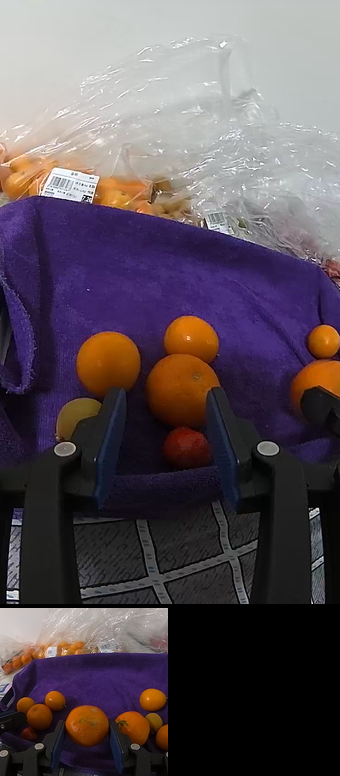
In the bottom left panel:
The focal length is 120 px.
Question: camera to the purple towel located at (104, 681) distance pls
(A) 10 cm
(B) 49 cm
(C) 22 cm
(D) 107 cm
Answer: (C)

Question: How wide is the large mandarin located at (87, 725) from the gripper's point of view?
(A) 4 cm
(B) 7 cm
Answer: (A)

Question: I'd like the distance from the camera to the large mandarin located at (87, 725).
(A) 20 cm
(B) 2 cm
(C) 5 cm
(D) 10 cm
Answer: (D)

